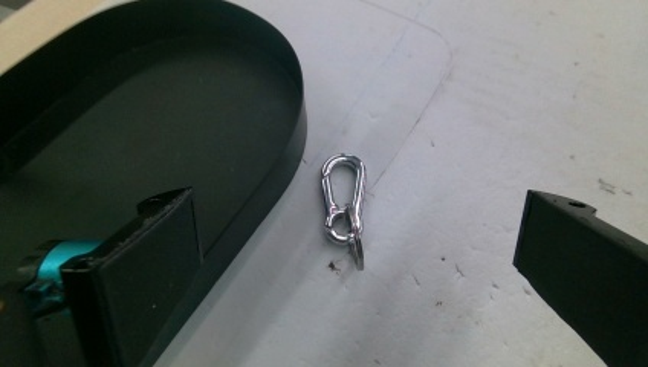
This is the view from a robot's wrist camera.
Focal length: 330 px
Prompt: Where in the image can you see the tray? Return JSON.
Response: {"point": [153, 138]}

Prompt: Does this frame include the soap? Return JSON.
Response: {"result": false}

